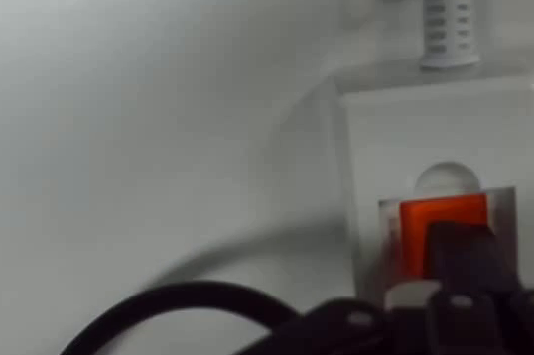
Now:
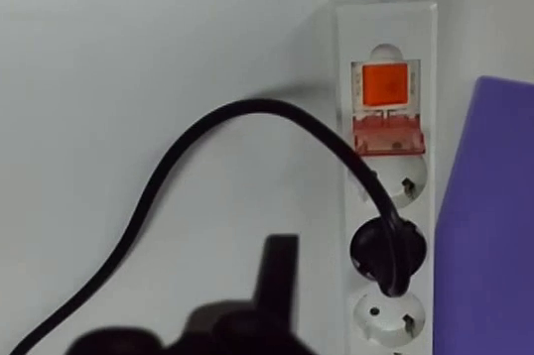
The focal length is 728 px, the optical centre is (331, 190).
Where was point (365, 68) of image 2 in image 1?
[407, 209]
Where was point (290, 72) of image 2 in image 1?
[269, 206]
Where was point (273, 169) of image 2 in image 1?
out of view
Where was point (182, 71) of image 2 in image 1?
[71, 218]
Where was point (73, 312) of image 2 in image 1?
out of view
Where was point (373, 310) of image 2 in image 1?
out of view
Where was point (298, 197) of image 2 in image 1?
out of view
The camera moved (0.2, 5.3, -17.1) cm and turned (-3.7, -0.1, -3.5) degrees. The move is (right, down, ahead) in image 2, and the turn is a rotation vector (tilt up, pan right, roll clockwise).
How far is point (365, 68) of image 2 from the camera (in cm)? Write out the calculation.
Same point in image 1: (407, 209)
Lens distortion: small
With the camera's turn undone = (407, 209) rotated by (3.7, 0.1, 3.5) degrees = (408, 167)
Parallax in y = 167 - 68 = 99 px
Pixels from centre = 167 - 190 = -23 px
Depth = (focal length * move down - pixels from centre * move ahead) / parallax = (728 * 5.3 - (-23) * (-17.1)) / 99 = (3858.4 - 393.3) / 99 = 3465.1 / 99 = 35.0 cm
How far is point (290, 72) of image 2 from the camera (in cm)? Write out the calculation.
Same point in image 1: (269, 206)
Lens distortion: small
With the camera's turn undone = (269, 206) rotated by (3.7, 0.1, 3.5) degrees = (271, 155)
Parallax in y = 155 - 72 = 83 px
Pixels from centre = 155 - 190 = -35 px
Depth = (focal length * move down - pixels from centre * move ahead) / parallax = (728 * 5.3 - (-35) * (-17.1)) / 83 = (3858.4 - 598.5) / 83 = 3259.9 / 83 = 39.3 cm
